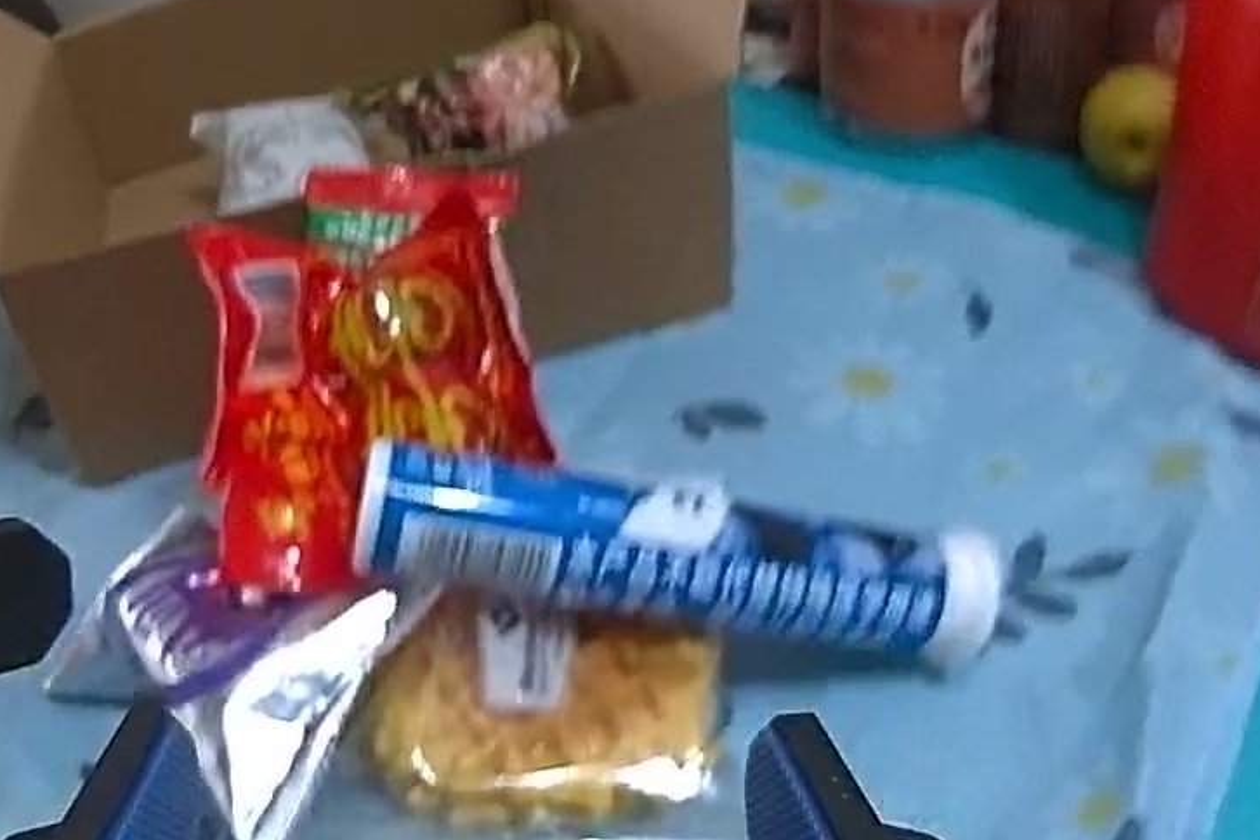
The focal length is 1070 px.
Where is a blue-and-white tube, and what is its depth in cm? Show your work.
Position in the image: (670, 571)
Endpoints: (672, 620), (692, 483)
Size in pixels = √((692 - 672)² + (620 - 483)²) = 138 px
Physical size ≈ 2.9 cm
Depth = focal length × physical size / size in pixels = 1070 × 2.9 / 138 = 22.5 cm
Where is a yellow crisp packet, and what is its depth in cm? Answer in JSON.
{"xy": [549, 702], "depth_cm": 22.0}
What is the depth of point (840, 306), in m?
0.350
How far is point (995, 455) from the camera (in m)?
0.286
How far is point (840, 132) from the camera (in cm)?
44.6
